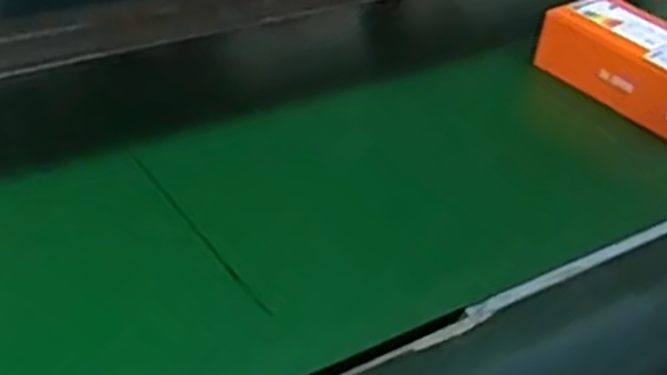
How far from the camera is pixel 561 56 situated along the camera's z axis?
0.89 metres

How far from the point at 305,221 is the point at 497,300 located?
0.491 ft

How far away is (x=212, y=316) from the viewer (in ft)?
1.97

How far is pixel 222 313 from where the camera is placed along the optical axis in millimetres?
605

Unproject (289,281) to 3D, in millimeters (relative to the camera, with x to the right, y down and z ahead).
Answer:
(-29, 63, 634)

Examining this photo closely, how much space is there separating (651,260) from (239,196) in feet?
0.98

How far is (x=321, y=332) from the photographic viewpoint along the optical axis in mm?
600

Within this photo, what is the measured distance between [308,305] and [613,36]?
1.366ft

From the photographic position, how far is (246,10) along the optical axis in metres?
0.95

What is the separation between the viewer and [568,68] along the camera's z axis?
2.896 feet

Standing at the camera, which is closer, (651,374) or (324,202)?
(651,374)

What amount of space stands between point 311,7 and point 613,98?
314 mm

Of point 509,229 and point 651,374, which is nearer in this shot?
point 651,374

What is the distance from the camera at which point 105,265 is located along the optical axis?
624 mm

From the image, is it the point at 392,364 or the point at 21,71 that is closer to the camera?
the point at 392,364

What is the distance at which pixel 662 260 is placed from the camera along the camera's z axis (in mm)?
684

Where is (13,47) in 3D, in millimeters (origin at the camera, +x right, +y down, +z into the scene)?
(-278, -122, 831)

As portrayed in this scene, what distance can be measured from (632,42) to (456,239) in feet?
0.88

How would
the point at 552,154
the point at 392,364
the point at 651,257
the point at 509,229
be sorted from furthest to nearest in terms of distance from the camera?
1. the point at 552,154
2. the point at 509,229
3. the point at 651,257
4. the point at 392,364

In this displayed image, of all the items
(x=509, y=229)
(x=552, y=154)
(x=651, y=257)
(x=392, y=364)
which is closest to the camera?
(x=392, y=364)

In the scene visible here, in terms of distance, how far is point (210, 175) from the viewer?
707 millimetres

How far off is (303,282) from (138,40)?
13.89 inches

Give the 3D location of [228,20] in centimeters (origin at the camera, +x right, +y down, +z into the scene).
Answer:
(-10.3, -16.4, 93.8)
